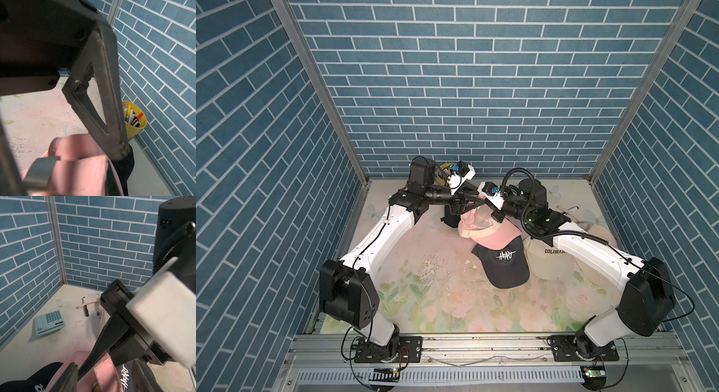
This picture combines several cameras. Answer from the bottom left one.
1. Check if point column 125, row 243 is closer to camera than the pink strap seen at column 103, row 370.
no
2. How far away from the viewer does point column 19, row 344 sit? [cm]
44.5
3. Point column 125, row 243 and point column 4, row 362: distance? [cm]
72.7
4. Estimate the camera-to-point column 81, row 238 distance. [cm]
68.2
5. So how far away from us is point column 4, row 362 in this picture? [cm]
39.4
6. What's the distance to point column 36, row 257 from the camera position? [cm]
58.8
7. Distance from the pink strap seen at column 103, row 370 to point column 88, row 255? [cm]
69.9
